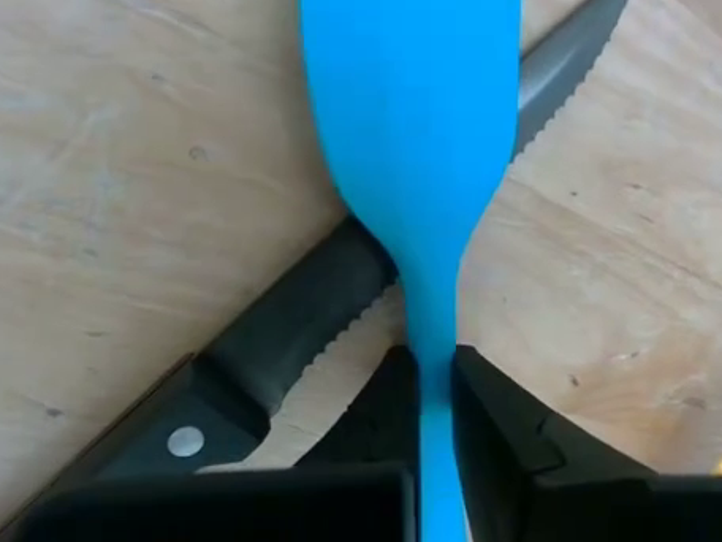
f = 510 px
Q1. what is distance of the spot at pixel 79,357 to the camera
Answer in centimeters.
A1. 7.2

Q2. what is distance of the spot at pixel 233,311 to the camera
Answer in centimeters.
A2. 7.6

Q3. what is distance of the spot at pixel 94,466 to the camera
Answer in centimeters.
A3. 7.4

Q4. what is distance of the spot at pixel 181,56 to the camera
Answer in centimeters.
A4. 6.2

Q5. what is distance of the spot at pixel 154,339 to the camera
Answer in centimeters.
A5. 7.4

Q6. what is distance of the spot at pixel 463,137 to the camera
Answer in centimeters.
A6. 7.8

Q7. At what distance from the camera does the spot at pixel 236,37 appear? Answer in centimeters.
A7. 6.4

Q8. how far away is the spot at pixel 463,137 from the spot at pixel 233,311
Answer in centimeters.
A8. 4.3

